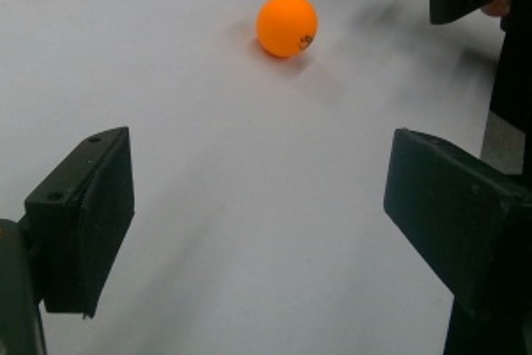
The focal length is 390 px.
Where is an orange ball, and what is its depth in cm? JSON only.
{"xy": [287, 16], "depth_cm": 23.8}
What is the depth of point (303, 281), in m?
0.171
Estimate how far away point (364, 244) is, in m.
0.192
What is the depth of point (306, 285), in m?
0.170
